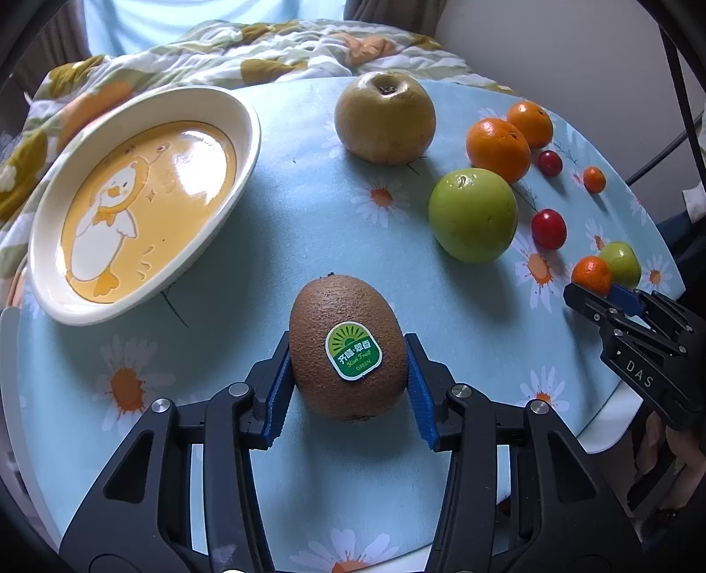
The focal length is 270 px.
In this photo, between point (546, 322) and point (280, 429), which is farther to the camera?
point (546, 322)

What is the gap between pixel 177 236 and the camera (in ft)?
0.45

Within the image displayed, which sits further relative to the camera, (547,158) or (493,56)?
(493,56)

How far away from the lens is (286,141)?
18.6cm

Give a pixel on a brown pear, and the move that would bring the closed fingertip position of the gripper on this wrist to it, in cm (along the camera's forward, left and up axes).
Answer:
(385,119), offset (1.6, -2.1, 12.6)

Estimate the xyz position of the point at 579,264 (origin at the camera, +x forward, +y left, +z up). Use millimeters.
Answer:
(152, -172, 4)

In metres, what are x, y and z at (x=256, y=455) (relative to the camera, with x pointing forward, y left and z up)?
(0.103, 0.046, -0.090)

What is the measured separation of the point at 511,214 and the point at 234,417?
15.0 cm

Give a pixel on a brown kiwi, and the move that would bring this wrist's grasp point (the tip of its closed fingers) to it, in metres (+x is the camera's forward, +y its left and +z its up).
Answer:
(349, 344), offset (-0.038, 0.000, 0.009)

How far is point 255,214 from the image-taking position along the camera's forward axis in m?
0.16

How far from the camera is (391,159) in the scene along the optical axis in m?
0.17

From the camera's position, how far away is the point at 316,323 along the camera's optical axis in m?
0.10

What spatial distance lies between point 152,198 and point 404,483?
0.23 metres

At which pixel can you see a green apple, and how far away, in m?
(473, 215), 0.125 m

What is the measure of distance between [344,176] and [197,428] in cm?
16.6

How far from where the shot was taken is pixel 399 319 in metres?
0.14

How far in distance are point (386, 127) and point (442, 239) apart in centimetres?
7.6

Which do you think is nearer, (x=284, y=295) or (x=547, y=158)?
(x=284, y=295)

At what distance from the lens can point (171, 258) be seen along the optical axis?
13.0 centimetres

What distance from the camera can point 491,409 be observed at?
6.4cm
